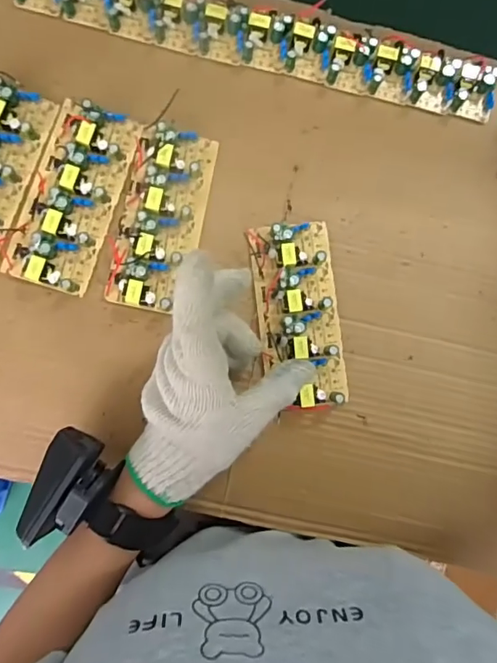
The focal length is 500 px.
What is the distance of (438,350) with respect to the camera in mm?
386

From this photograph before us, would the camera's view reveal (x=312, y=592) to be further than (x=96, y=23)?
No

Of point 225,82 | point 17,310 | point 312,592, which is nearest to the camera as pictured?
point 312,592

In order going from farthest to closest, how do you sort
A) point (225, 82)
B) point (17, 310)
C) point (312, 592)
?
point (225, 82)
point (17, 310)
point (312, 592)

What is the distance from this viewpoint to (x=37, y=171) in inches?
14.25

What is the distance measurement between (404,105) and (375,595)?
0.359 metres

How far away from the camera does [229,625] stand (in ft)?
0.880

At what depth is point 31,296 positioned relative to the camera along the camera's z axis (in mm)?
355

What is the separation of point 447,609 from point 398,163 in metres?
0.311

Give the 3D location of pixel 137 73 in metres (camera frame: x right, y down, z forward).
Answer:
(-0.085, -0.198, 0.379)

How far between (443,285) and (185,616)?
11.60 inches

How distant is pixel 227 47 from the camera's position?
0.391 meters

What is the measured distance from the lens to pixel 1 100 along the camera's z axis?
35.5 centimetres

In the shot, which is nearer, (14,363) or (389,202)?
(14,363)

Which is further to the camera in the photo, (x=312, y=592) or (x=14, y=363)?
(x=14, y=363)

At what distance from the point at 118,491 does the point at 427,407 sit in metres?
0.235

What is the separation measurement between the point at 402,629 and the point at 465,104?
0.386 m

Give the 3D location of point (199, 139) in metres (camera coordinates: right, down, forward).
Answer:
(-0.038, -0.148, 0.381)

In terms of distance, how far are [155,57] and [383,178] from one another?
20.1cm

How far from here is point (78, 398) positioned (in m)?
0.356

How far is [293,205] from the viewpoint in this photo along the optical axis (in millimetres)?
388

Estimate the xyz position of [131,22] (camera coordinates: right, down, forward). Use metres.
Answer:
(-0.091, -0.240, 0.385)

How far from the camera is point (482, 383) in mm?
387
